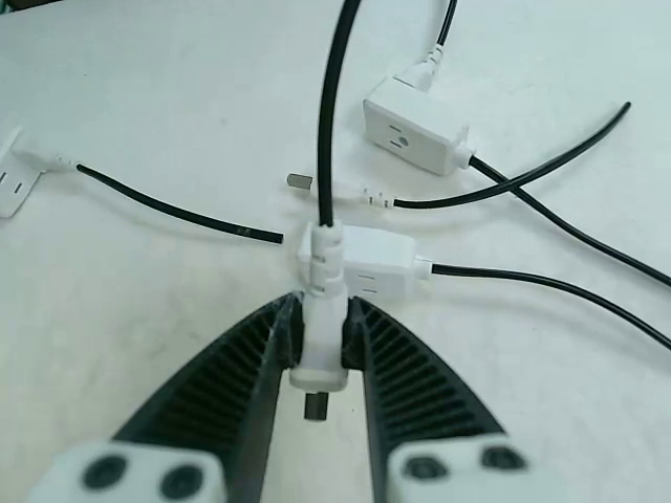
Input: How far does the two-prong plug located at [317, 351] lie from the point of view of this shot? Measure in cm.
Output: 13.4 centimetres.
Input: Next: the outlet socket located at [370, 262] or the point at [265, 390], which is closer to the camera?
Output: The point at [265, 390].
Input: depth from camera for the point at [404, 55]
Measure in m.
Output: 0.263 metres.
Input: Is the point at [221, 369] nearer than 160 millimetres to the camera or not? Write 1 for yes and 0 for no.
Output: 1
